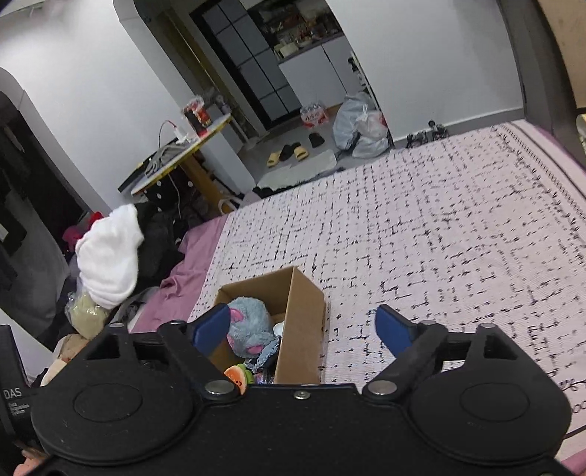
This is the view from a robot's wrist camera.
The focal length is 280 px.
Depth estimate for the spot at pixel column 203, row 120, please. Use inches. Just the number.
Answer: 44.6
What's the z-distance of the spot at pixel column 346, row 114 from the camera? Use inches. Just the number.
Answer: 66.6
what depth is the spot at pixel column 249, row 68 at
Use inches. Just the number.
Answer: 114.8
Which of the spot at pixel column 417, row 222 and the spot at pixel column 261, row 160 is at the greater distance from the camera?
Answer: spot at pixel column 261, row 160
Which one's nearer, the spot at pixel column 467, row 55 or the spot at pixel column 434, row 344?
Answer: spot at pixel column 434, row 344
